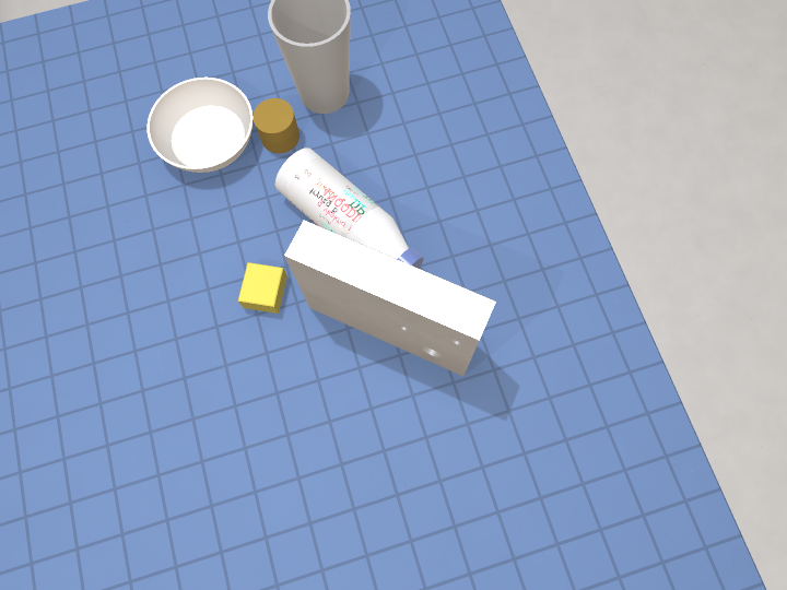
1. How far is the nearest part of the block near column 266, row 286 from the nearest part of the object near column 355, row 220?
About 1.9in.
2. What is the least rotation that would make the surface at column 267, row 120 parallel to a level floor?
About 0°.
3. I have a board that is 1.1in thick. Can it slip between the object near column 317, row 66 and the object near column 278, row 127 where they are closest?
No.
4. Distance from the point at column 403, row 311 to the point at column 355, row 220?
About 5.0in.
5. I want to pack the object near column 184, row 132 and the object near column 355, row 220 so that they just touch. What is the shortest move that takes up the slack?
About 1.9in.
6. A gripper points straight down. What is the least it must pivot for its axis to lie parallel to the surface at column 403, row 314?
About 0°.
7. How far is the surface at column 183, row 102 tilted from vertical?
About 27°.
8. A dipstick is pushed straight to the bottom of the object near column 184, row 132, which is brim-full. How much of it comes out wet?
About 1.0in.
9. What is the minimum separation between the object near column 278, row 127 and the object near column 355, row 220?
About 1.2in.
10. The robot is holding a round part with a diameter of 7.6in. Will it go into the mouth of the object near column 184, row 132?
No.
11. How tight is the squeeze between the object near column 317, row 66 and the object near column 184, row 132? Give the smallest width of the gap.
About 1.8in.
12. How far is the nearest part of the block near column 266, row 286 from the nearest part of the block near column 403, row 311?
About 1.0in.
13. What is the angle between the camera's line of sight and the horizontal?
About 72°.
